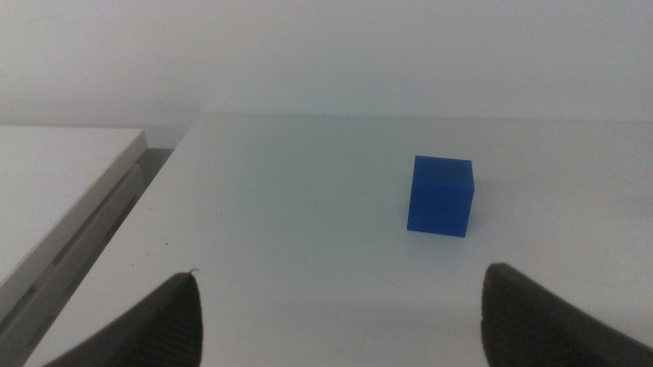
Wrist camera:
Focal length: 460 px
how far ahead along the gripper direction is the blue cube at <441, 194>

25.3 centimetres forward.

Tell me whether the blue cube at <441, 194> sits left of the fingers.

No.

